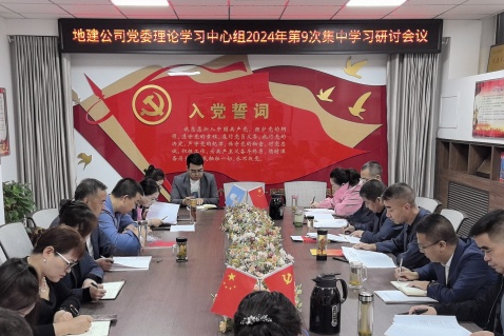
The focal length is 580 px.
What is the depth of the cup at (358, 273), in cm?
322.3
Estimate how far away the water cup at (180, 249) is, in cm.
375.2
